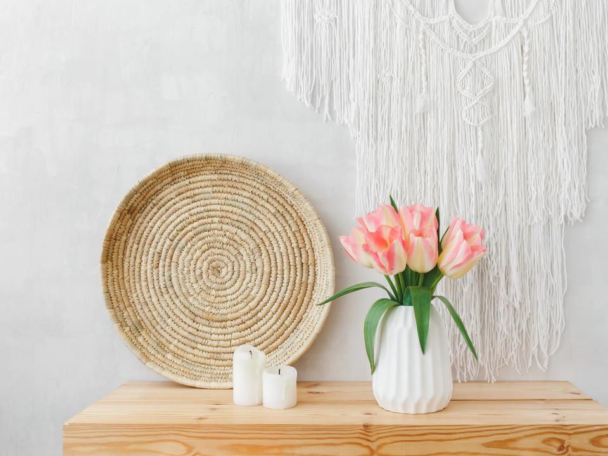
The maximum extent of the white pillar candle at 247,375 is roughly 0.078 meters.
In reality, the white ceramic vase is 0.096 meters wide.
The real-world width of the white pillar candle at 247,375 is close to 0.038 meters.
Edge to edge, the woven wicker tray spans 0.330 meters.
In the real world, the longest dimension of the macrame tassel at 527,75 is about 0.131 meters.
